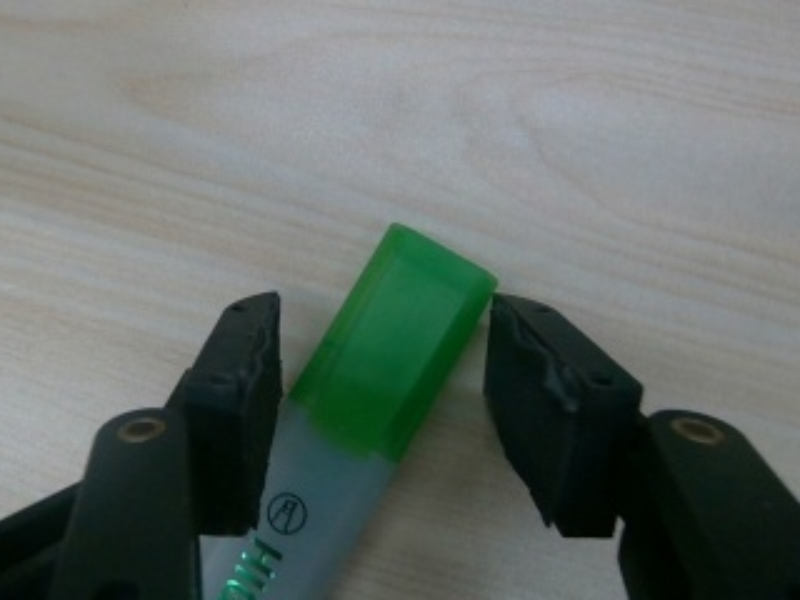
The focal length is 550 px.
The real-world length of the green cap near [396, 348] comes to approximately 4.3 centimeters.
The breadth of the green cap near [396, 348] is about 2.5 centimeters.
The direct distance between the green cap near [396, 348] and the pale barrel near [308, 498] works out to 3.2 centimeters.
